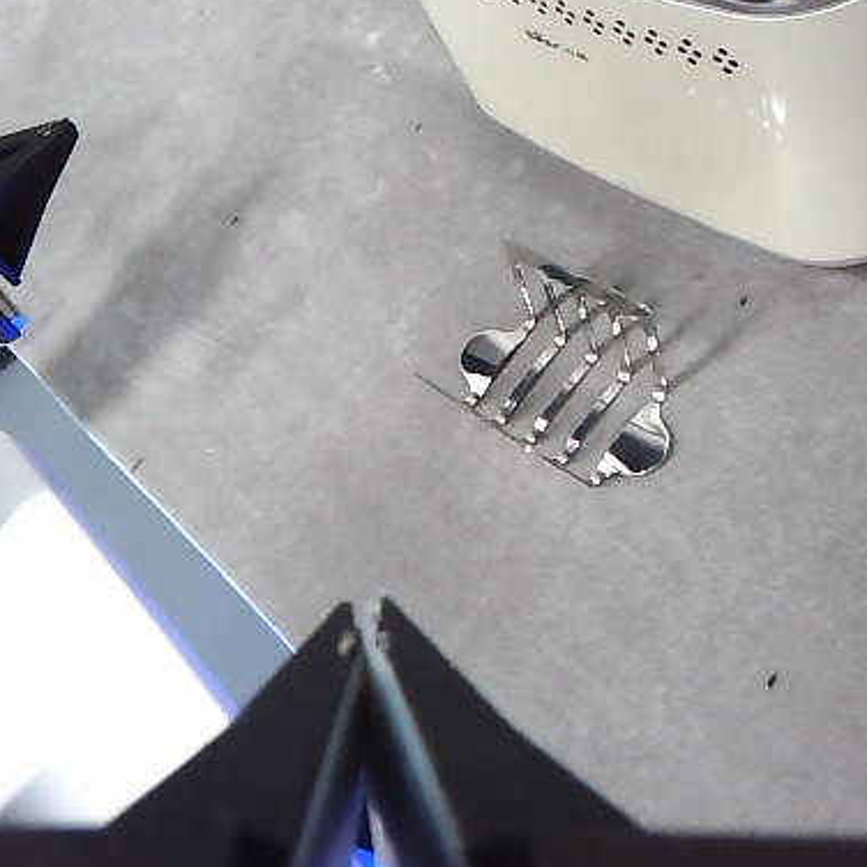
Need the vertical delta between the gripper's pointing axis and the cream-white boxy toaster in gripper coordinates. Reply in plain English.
Go 0.061 metres up.
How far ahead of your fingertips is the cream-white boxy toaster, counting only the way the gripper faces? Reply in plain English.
0.236 metres ahead.
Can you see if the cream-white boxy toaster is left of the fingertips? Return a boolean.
False
